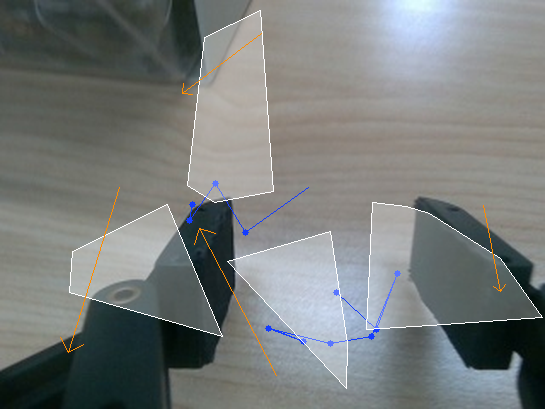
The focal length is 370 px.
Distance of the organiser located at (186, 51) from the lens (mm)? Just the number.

152

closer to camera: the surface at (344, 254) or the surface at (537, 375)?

surface at (537, 375)

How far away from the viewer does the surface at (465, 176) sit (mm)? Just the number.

131

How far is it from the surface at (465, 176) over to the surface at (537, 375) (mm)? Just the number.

85

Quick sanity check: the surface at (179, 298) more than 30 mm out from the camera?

Yes

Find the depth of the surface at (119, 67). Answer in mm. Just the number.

159

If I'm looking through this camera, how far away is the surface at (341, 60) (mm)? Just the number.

169

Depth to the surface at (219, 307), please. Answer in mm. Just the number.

81

